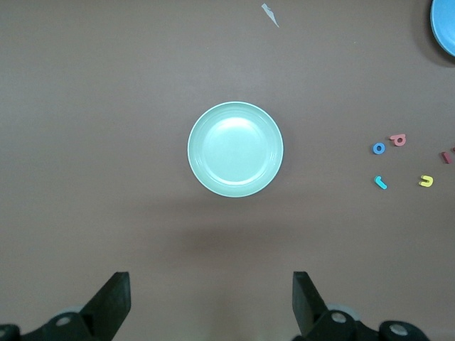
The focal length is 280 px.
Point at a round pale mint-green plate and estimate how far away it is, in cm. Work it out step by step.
Location: (234, 141)
Edges: (201, 115), (268, 182)
Size in pixels = √((268 - 201)² + (182 - 115)²) = 95 px
True size ≈ 19.6 cm
Distance from the camera = focal length × true size / size in pixels = 280 × 19.6 / 95 = 57.8 cm
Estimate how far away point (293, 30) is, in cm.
55.7
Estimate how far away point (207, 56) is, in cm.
56.5
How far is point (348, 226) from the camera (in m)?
0.619
